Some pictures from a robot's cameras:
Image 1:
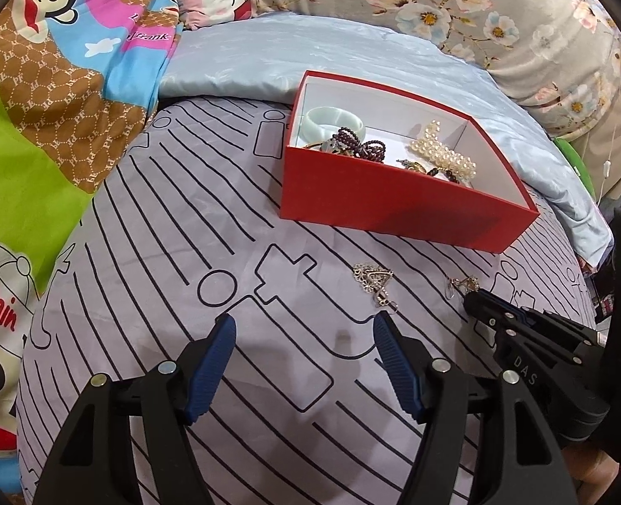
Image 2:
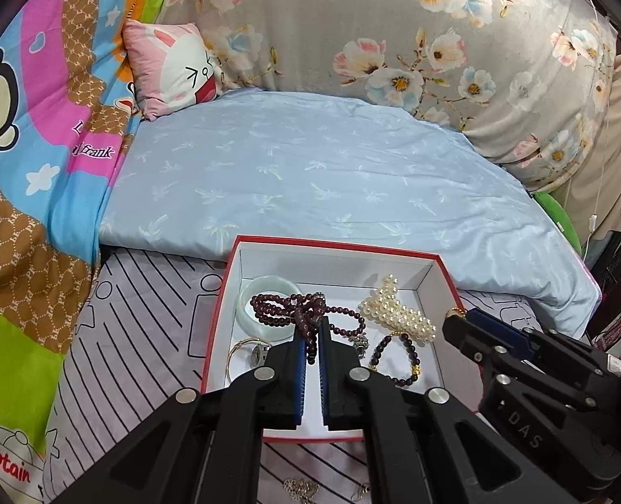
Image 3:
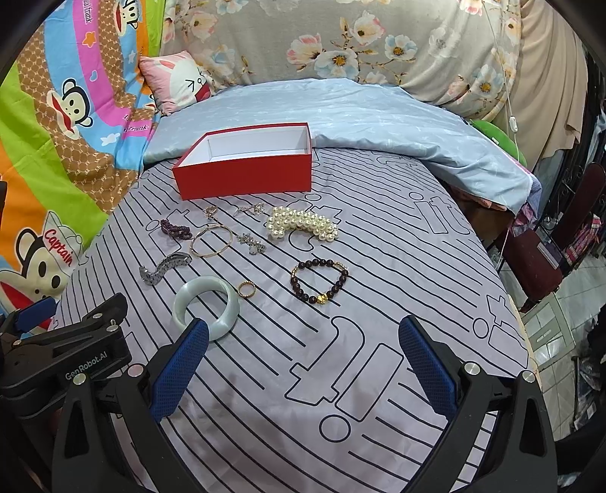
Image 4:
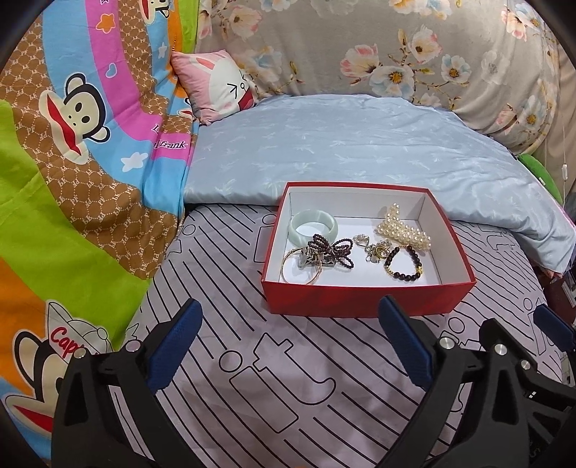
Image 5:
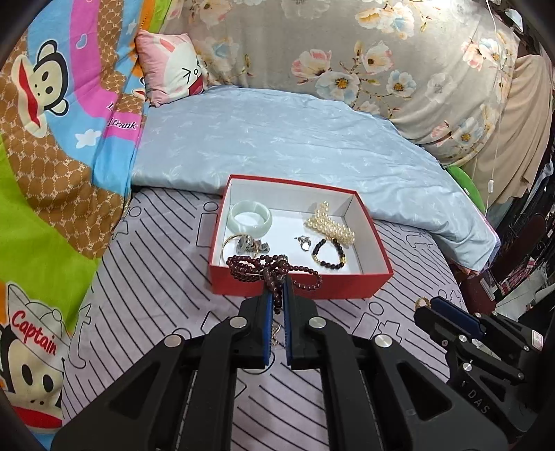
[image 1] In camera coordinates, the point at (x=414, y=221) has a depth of 0.186 metres.
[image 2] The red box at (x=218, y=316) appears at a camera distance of 0.184 metres.
